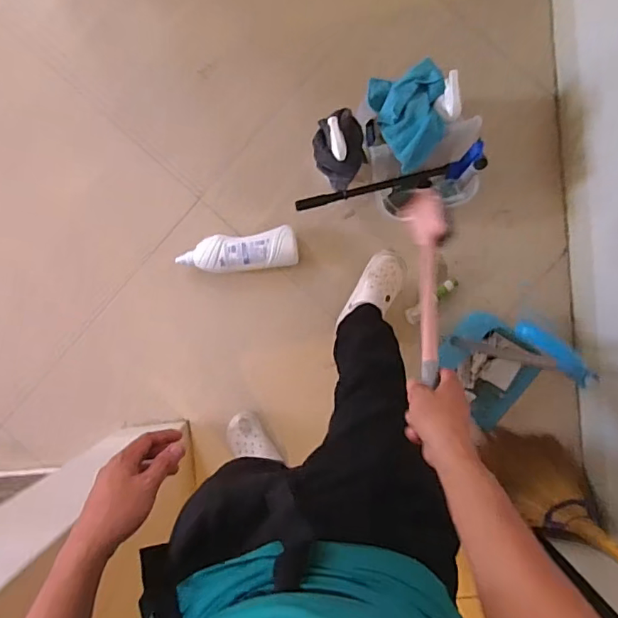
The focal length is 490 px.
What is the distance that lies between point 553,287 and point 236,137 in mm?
954

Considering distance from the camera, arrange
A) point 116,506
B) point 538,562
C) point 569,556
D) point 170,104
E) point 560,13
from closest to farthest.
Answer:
1. point 538,562
2. point 116,506
3. point 569,556
4. point 560,13
5. point 170,104

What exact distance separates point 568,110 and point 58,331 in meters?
1.56

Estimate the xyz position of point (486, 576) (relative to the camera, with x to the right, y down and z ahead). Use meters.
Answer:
(0.147, 0.222, 0.410)

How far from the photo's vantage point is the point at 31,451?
127.4 cm

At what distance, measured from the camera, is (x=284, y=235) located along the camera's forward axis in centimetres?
123.6

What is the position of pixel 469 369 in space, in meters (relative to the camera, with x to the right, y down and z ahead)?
(0.412, 0.156, 1.269)

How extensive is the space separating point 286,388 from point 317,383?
8.3 centimetres

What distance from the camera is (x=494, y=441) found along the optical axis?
1.26 m

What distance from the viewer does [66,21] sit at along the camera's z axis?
55.72 inches

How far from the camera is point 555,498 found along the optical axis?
121.0cm

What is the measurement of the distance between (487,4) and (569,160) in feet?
1.61

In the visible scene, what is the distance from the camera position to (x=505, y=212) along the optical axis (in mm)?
1328

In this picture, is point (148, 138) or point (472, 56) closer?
point (472, 56)

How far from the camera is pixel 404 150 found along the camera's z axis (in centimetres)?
107.5

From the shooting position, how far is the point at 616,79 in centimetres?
103.6

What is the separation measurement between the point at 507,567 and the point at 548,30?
1391mm

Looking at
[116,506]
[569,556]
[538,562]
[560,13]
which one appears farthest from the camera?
[560,13]

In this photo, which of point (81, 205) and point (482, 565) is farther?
point (81, 205)

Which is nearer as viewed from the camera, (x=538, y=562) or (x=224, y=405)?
(x=538, y=562)

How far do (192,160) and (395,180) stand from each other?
1.910ft

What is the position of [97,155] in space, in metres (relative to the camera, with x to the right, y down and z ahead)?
(-0.626, -0.453, 1.466)

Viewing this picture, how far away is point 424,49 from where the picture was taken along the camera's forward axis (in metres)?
1.33
